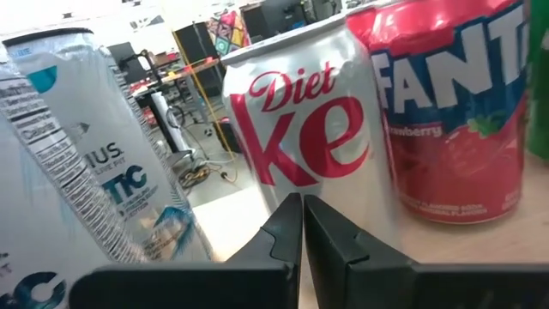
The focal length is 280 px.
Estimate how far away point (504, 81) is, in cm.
11.5
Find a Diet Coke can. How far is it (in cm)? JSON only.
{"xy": [300, 97], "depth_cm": 9.5}
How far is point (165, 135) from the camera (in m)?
3.276
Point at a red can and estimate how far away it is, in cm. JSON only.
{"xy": [447, 45], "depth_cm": 11.0}
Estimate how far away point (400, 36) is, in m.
0.119
